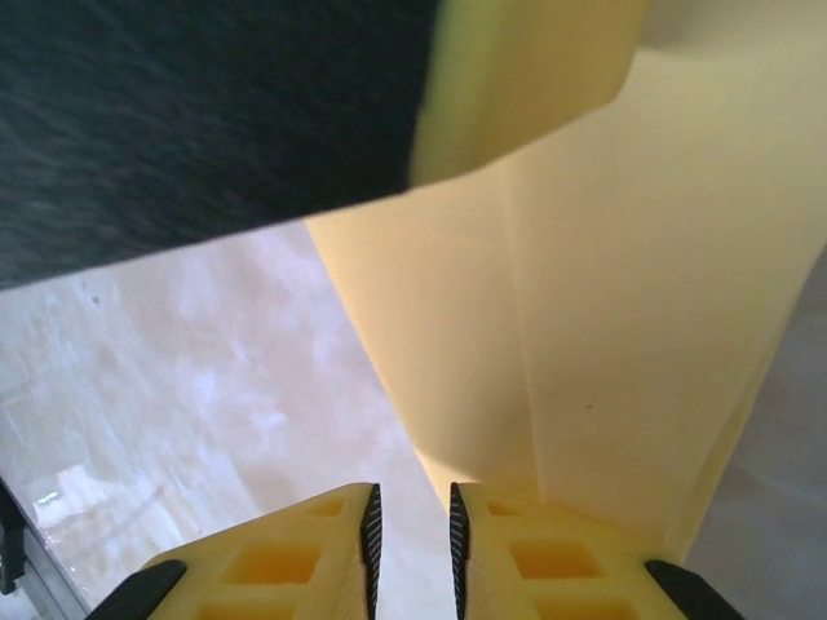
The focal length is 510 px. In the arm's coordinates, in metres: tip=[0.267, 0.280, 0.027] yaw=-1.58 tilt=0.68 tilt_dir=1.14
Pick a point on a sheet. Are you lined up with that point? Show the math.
Sheet: at (620, 323)
Spot straight below the gripper: (461, 473)
Gap right in the image ≈ 0.029 m
Gap up in the image ≈ 0.035 m
Image right, in the arm's axes = (cos(yaw), sin(yaw)) = (cos(-1.58), sin(-1.58)) = (-0.009, -1.000)
Image up, in the arm's axes = (-sin(yaw), cos(yaw)) = (1.000, -0.009)
Move = gap right × image right + gap up × image up = 0.029 × (-0.009, -1.000) + 0.035 × (1.000, -0.009) = (0.035, -0.029) m
New position = tip + move = (0.267, 0.280) + (0.035, -0.029) = (0.302, 0.251) m
Distance to move = √(0.035² + (-0.029)²) = 0.045 m
Lined up (within 0.02 m)? 0.045 ≥ 0.02, so no
